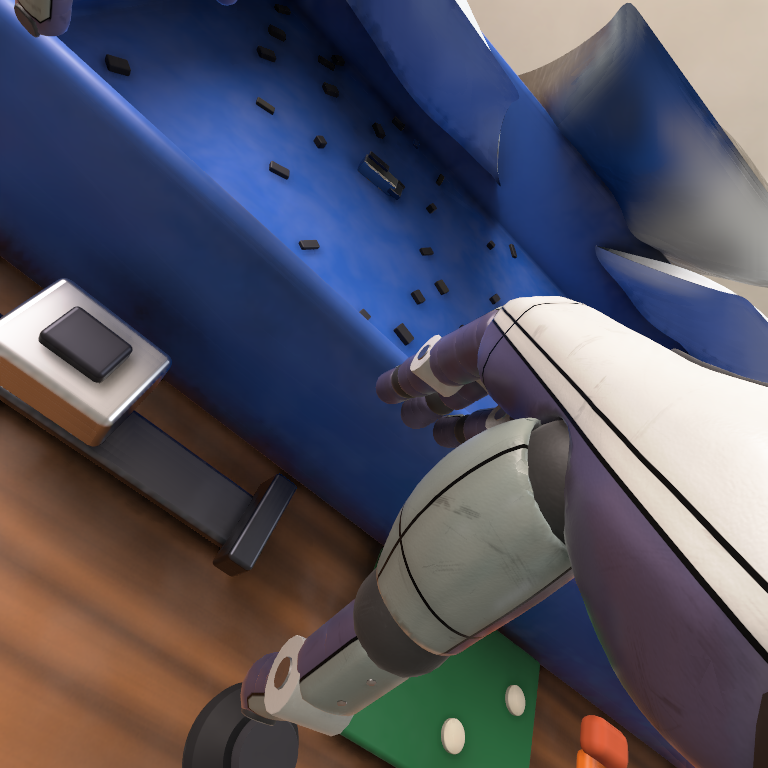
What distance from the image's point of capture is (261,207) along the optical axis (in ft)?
1.587

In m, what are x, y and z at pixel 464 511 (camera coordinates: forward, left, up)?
(0.083, -0.013, -0.021)

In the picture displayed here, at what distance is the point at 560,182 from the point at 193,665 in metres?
0.742

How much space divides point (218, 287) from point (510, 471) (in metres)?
0.240

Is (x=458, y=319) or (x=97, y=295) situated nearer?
(x=97, y=295)

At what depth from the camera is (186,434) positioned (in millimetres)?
360

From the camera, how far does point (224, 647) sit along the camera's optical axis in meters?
0.317

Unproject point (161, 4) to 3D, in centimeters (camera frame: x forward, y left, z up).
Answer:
(51.7, 23.3, 39.7)

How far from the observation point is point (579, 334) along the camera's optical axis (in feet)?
0.312

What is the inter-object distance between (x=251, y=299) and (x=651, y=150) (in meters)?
0.558

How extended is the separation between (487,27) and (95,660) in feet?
4.256

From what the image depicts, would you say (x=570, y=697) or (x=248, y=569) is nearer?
(x=248, y=569)

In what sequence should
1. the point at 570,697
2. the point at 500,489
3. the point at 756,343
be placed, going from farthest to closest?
the point at 756,343, the point at 570,697, the point at 500,489

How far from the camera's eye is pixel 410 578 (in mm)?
89

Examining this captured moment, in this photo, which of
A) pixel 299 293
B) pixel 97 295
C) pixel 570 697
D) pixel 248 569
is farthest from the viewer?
pixel 570 697

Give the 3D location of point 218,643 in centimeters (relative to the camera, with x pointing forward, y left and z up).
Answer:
(31.6, 10.6, -16.6)

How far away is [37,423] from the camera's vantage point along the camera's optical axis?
0.950ft

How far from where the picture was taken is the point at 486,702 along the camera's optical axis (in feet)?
1.320

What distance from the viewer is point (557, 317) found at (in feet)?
0.345

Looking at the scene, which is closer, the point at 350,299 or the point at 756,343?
the point at 350,299

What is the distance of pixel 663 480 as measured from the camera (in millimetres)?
60

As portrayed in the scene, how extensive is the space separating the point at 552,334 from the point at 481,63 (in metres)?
0.411

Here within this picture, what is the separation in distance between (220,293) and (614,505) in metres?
0.260
